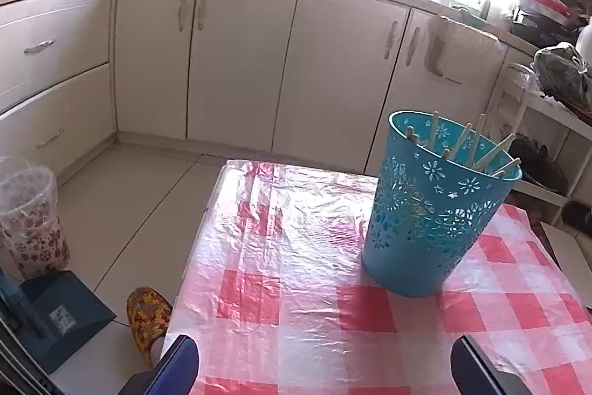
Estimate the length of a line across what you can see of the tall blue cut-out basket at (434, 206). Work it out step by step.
Actual size ≈ 10.6 cm
Edges: (379, 174), (474, 242)
Apparent size = √((474 − 379)² + (242 − 174)²) = 117 px
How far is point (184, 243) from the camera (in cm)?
91.7
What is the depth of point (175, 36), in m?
0.95
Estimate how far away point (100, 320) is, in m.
0.64
